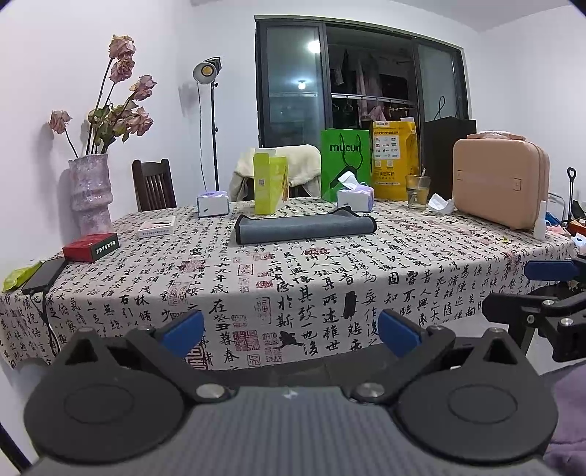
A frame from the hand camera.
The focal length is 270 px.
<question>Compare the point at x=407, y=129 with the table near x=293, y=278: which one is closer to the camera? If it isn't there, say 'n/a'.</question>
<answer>the table near x=293, y=278</answer>
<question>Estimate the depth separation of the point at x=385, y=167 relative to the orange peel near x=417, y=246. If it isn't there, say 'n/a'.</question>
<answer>n/a</answer>
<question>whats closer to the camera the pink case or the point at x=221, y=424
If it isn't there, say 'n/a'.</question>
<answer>the point at x=221, y=424</answer>
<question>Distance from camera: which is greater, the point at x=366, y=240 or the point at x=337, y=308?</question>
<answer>the point at x=366, y=240</answer>
